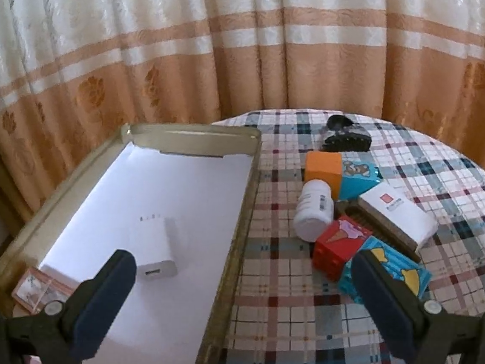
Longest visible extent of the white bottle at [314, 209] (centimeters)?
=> 5.9
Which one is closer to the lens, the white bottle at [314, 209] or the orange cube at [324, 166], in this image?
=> white bottle
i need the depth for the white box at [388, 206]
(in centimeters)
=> 21.3
